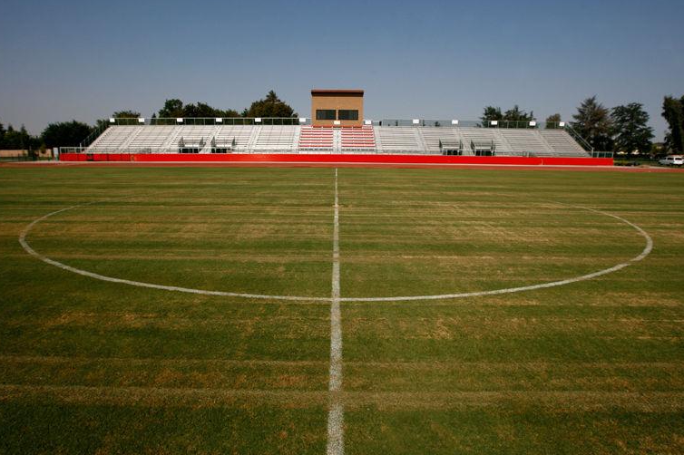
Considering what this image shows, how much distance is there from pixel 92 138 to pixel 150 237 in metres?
59.5

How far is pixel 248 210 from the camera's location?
14.1 m

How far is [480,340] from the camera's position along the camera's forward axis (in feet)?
17.1

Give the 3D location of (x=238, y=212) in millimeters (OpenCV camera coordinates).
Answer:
(-3573, -512, 13725)

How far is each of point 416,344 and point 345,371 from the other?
1.10 metres

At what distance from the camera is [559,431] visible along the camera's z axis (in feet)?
11.8

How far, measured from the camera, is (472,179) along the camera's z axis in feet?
88.0

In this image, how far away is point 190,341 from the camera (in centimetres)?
509

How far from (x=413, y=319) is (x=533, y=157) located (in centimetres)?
5320

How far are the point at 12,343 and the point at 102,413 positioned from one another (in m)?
2.31

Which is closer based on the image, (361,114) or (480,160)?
(480,160)

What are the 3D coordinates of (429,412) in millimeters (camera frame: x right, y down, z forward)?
(834, 1769, 3802)

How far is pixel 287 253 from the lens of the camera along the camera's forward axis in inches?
357

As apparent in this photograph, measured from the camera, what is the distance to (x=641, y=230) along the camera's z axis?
12049mm

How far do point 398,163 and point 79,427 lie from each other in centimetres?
4575

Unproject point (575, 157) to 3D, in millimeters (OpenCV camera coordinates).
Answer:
(30978, -9315, 53576)

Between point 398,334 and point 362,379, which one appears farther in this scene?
point 398,334

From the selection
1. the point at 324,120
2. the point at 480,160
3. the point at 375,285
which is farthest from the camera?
the point at 324,120

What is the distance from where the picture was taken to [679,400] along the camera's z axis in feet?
13.3

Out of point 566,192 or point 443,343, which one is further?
point 566,192

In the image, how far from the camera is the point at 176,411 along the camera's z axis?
12.5 ft

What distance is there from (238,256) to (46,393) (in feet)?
16.3

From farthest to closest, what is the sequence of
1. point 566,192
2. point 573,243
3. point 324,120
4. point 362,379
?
point 324,120
point 566,192
point 573,243
point 362,379
